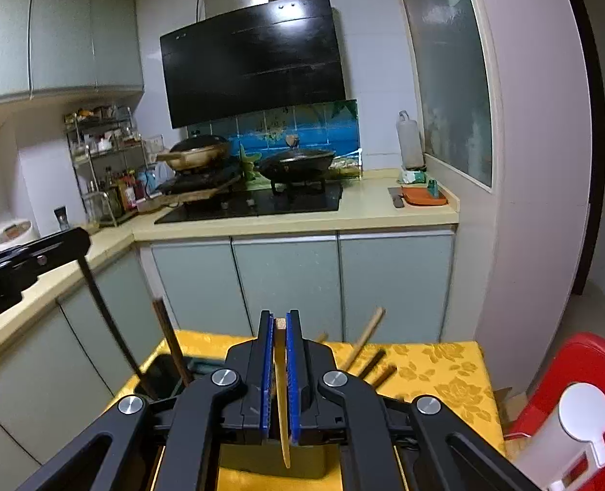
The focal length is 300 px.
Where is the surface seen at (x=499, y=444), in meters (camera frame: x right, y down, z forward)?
(0.287, 0.278, 0.281)

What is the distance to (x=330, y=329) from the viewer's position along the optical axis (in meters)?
1.09

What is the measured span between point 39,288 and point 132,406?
3.233 feet

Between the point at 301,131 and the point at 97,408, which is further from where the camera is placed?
the point at 301,131

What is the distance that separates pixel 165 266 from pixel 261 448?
992 millimetres

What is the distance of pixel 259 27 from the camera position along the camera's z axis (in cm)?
105.1

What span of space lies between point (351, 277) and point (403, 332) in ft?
1.04

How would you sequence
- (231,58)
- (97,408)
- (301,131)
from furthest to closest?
(301,131)
(231,58)
(97,408)

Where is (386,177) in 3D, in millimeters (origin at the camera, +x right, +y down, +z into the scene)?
(406, -327, 1380)

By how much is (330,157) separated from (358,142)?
1.091 feet

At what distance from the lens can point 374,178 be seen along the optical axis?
4.503 feet

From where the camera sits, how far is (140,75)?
129.9 cm

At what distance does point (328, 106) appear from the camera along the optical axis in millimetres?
1287

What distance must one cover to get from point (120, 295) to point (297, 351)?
1151 mm

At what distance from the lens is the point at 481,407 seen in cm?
35.3

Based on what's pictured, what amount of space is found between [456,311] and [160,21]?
1.96m

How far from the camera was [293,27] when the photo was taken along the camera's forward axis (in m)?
1.04

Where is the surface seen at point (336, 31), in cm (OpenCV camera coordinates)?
(17.8, -99.8, 112.8)

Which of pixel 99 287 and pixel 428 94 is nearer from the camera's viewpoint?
pixel 99 287

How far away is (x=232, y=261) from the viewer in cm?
104.1

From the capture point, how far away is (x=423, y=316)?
1.01 metres

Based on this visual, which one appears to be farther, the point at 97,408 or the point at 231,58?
the point at 231,58

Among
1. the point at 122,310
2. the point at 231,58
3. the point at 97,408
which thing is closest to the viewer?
the point at 97,408
